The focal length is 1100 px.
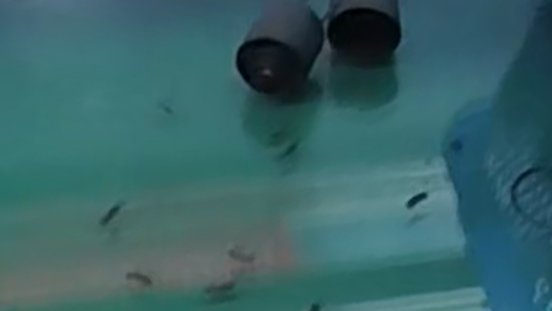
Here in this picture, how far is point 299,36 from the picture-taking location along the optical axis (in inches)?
17.81

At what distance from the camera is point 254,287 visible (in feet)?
2.622

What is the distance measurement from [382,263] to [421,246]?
0.105ft

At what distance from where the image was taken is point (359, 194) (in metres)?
0.784

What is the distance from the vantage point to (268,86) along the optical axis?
0.453 meters

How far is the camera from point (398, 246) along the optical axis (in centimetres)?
78.1

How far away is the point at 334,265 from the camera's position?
0.796 meters

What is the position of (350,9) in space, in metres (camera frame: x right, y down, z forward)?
(0.032, -0.062, 0.465)

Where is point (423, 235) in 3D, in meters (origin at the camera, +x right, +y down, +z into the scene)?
(0.104, 0.057, 0.774)

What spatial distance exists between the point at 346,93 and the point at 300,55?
4.5cm

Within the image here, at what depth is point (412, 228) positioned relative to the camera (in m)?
0.775

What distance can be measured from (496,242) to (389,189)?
24.8 centimetres

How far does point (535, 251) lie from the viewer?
0.518 m

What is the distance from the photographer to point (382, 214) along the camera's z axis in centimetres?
78.3

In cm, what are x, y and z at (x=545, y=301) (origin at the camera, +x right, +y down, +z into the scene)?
(12.7, 6.9, 51.3)
